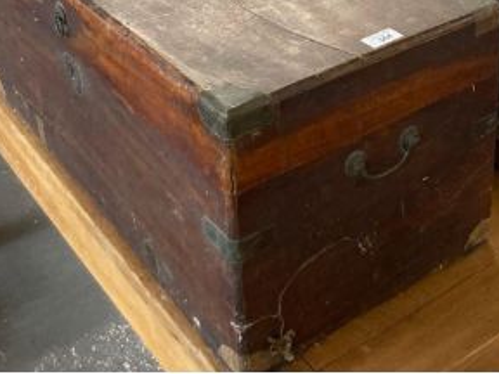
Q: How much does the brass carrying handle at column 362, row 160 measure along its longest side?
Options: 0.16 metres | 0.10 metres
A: 0.10 metres
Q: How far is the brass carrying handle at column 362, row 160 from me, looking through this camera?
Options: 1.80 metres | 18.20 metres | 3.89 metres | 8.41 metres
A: 1.80 metres
